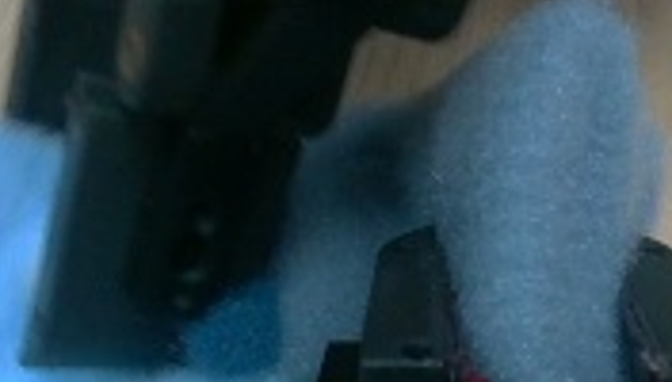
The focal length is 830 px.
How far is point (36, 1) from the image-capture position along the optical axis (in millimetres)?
121

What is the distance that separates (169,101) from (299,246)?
0.026m

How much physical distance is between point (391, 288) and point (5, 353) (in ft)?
0.172

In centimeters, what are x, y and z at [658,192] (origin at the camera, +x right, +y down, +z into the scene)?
(4.8, 0.0, 11.8)

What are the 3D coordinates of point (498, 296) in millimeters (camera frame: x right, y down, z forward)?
(16, 10, 80)

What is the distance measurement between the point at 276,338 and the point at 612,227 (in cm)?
3.9

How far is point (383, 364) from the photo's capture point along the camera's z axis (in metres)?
0.067

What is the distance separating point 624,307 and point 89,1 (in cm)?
8.5

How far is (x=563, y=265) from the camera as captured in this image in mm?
81

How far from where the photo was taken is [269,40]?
0.076 meters

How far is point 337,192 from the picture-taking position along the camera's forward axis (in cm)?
10.4

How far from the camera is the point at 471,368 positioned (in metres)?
0.077

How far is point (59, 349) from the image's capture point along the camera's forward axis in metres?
0.091

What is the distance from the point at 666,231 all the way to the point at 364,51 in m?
0.063

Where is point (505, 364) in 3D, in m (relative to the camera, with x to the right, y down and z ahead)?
(0.016, 0.016, 0.075)

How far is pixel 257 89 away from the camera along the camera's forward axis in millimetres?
81

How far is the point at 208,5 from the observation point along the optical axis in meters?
0.079
